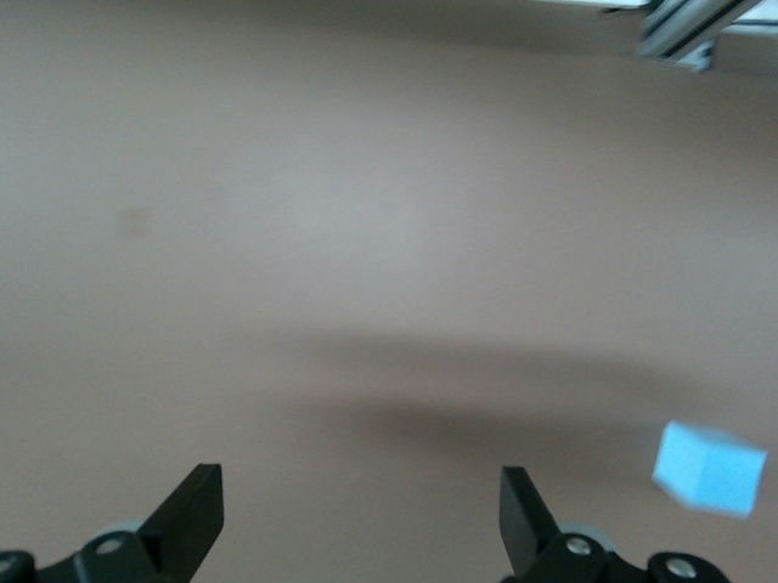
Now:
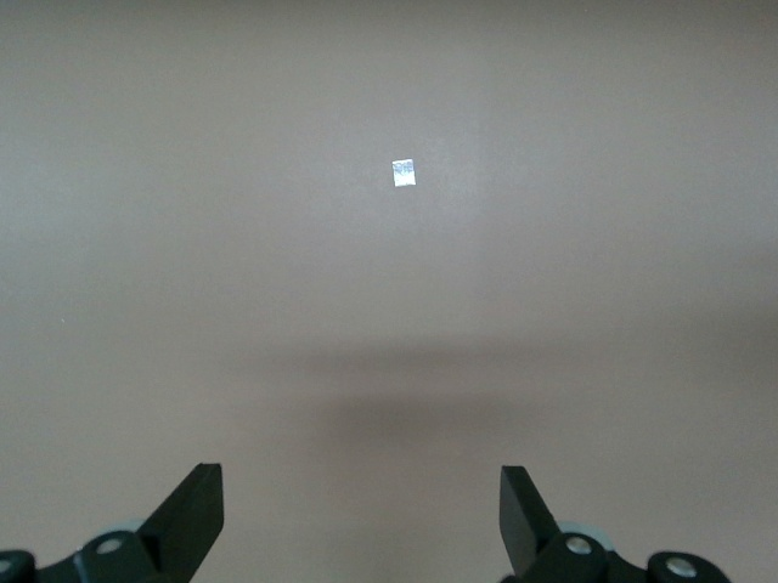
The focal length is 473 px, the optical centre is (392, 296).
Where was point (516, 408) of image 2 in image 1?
[240, 505]
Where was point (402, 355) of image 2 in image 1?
[119, 429]
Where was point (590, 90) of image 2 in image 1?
[353, 166]
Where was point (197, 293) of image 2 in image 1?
out of view
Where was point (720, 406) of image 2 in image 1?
[462, 529]
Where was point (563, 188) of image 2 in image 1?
[314, 269]
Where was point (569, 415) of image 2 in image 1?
[298, 520]
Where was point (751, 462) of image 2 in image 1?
out of view
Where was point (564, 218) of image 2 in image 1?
[312, 301]
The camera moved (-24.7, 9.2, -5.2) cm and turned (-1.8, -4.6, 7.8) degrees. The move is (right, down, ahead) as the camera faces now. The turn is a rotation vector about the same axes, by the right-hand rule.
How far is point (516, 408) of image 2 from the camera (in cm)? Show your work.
Same point in image 1: (240, 505)
Lens distortion: small
Without the rotation = (240, 505) rotated by (1.8, 4.6, -7.8) degrees = (310, 499)
Parallax in x = 310 - 516 = -206 px
Pixels from centre = 310 - 392 = -82 px
Depth = (focal length * move right - pixels from centre * move ahead) / parallax = (473 * (-24.7) - (-82) * (-5.2)) / (-206) = (-11683.1 - 426.4) / (-206) = -12109.5 / (-206) = 58.8 cm
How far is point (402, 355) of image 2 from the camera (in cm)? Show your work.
Same point in image 1: (119, 429)
Lens distortion: small
Without the rotation = (119, 429) rotated by (1.8, 4.6, -7.8) degrees = (188, 440)
Parallax in x = 188 - 402 = -214 px
Pixels from centre = 188 - 392 = -204 px
Depth = (focal length * move right - pixels from centre * move ahead) / parallax = (473 * (-24.7) - (-204) * (-5.2)) / (-214) = (-11683.1 - 1060.8) / (-214) = -12743.9 / (-214) = 59.6 cm
